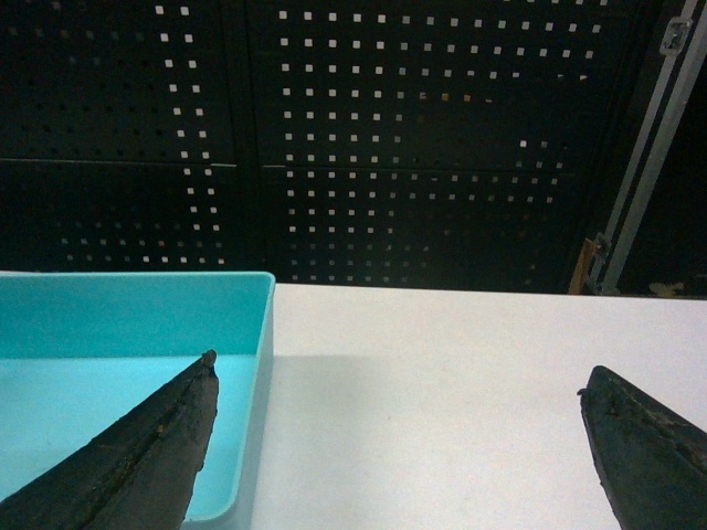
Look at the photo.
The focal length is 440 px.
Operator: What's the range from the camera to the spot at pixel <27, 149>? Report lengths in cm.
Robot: 75.6 centimetres.
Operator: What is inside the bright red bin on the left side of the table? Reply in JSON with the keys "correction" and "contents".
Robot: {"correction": "The bin on the left is turquoise, not red.", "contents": "nothing visible"}
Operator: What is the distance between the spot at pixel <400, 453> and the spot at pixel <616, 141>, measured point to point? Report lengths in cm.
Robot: 62.2 centimetres.
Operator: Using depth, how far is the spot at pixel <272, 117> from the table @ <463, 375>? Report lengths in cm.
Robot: 52.3 centimetres.
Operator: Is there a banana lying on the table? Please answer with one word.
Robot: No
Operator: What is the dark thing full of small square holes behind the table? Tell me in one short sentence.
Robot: It is a black perforated panel.
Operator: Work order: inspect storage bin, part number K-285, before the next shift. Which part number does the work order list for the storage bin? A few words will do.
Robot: Part number K-285
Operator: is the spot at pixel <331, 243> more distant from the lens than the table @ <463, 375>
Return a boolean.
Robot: True
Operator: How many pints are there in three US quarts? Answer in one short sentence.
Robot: There are six US pints in three US quarts.
